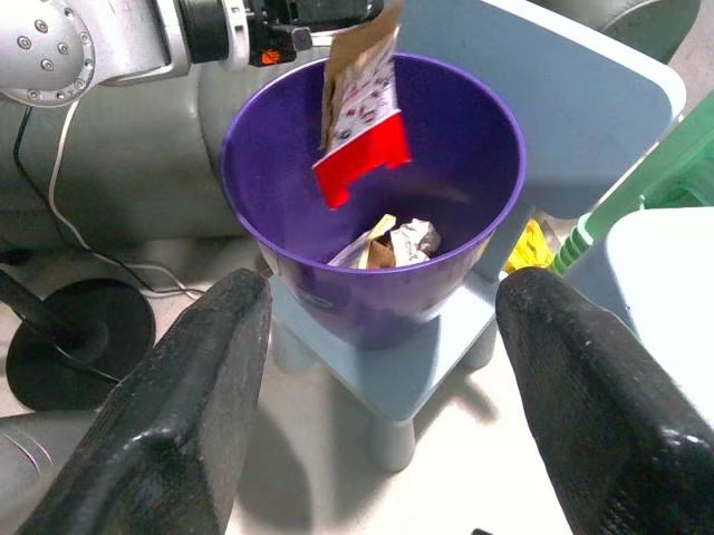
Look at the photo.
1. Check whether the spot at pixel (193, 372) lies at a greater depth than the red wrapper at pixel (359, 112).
no
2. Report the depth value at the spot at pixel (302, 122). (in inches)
20.4 inches
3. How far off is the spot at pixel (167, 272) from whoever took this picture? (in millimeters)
1010 millimeters
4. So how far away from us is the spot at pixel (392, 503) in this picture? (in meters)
0.797 meters
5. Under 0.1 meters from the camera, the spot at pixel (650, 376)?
yes
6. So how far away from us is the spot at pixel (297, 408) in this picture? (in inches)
34.9 inches
